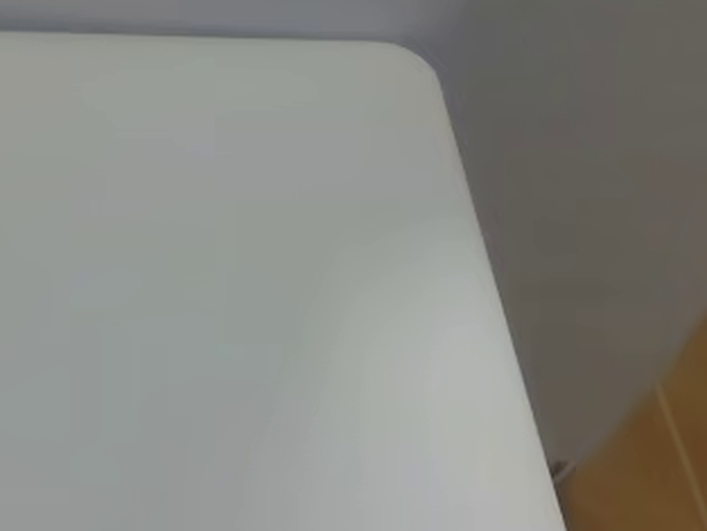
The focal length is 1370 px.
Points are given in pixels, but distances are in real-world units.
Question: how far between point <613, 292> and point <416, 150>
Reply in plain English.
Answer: Around 40.8 cm.

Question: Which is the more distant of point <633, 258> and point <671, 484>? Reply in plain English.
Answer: Point <671, 484> is more distant.

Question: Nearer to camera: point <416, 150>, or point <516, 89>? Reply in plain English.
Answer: Point <416, 150> is closer to the camera.

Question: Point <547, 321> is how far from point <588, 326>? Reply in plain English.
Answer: 3.9 cm or so.

